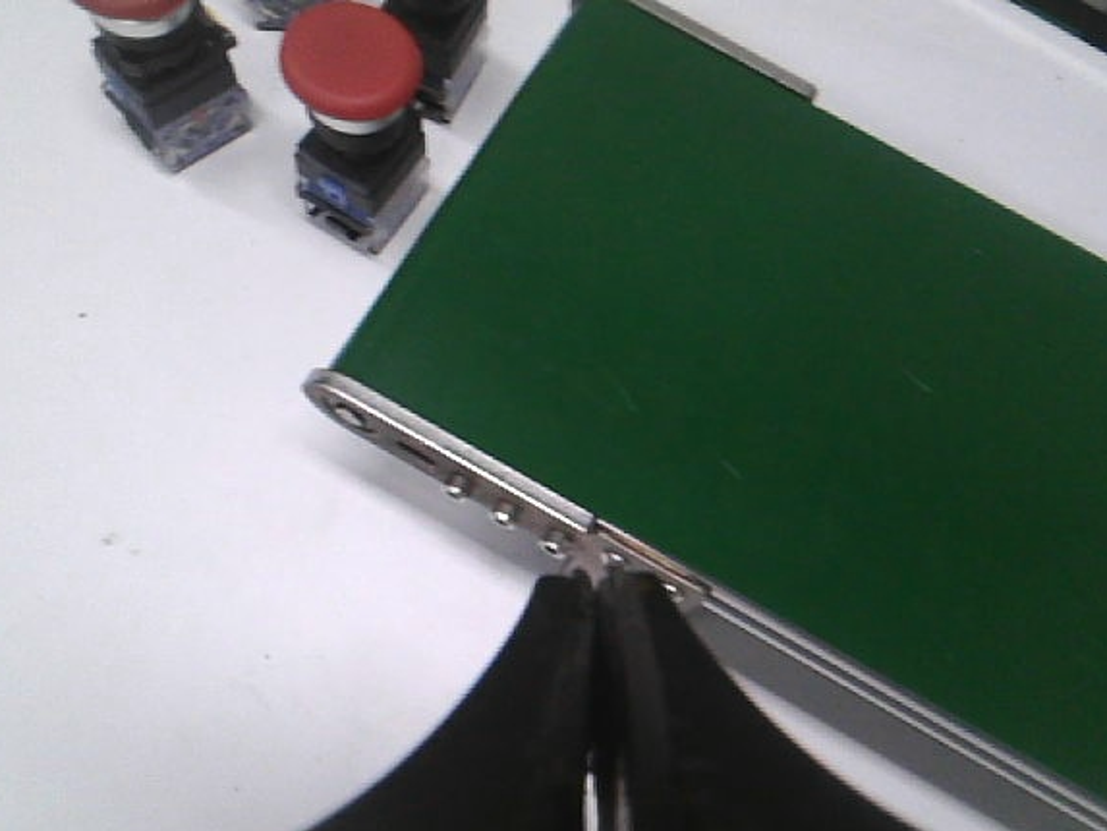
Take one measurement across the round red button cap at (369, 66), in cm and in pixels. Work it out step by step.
Physical size: about 3.8 cm
Edge pixels: (282, 42), (419, 81)
Apparent size = sqrt((419 - 282)^2 + (81 - 42)^2) = 142 px
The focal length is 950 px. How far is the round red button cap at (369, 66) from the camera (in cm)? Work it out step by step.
Distance = focal length * physical size / apparent size = 950 * 3.8 / 142 = 25.4 cm
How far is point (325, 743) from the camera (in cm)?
27.3
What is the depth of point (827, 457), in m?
0.253
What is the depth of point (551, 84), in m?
0.279
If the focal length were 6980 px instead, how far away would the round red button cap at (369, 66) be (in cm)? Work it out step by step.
Distance = focal length * physical size / apparent size = 6980 * 3.8 / 142 = 186.8 cm
